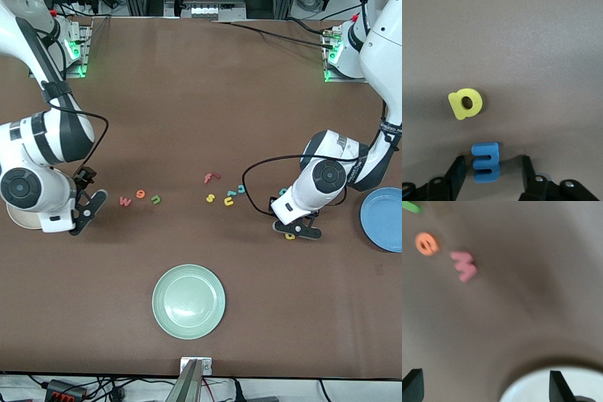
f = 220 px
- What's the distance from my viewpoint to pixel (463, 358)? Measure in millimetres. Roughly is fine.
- ~308 mm
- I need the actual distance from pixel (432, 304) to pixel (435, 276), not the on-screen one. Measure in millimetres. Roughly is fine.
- ~41 mm
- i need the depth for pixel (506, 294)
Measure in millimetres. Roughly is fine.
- ~259 mm
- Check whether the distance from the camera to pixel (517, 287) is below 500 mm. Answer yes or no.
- yes
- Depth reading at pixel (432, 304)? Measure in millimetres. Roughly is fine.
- ~288 mm
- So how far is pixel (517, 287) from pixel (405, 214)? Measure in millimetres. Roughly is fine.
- ~159 mm
